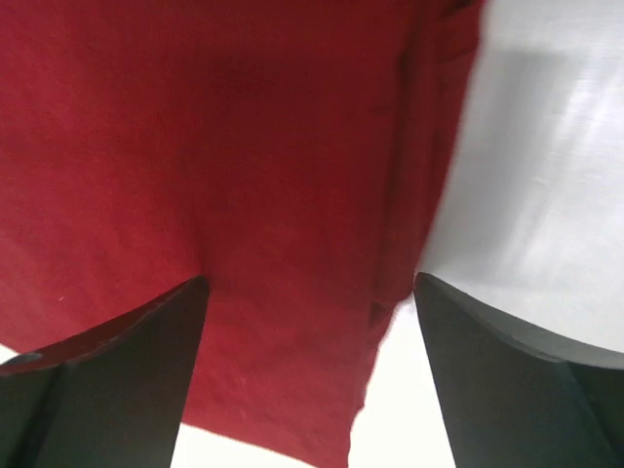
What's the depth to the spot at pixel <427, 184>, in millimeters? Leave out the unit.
124
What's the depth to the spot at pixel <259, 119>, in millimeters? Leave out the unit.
125
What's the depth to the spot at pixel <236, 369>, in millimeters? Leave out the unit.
197
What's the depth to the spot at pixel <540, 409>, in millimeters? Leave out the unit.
68
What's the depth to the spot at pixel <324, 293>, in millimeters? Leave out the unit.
157
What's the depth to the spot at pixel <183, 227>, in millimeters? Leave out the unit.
155
